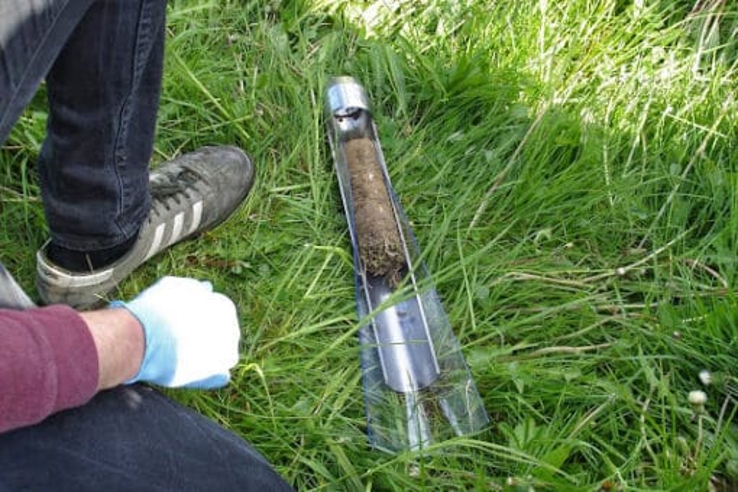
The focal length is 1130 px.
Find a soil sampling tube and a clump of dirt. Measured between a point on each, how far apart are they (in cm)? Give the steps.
Soil sampling tube: pixel (395, 297), depth ≈ 120.7 cm
Clump of dirt: pixel (374, 213), depth ≈ 125.9 cm
Gap in the image plane ≈ 9.4 cm
Depth gap = 125.9 - 120.7 = 5.2 cm
Distance = √(gap in the image plane² + depth gap²) = √(9.4² + 5.2²) = 10.7 cm
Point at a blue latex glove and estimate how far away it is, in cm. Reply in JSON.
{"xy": [185, 333], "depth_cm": 109.7}
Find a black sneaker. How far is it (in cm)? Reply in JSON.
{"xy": [164, 227], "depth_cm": 121.1}
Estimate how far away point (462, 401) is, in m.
1.167
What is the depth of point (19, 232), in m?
1.239
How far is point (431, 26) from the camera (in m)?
1.444
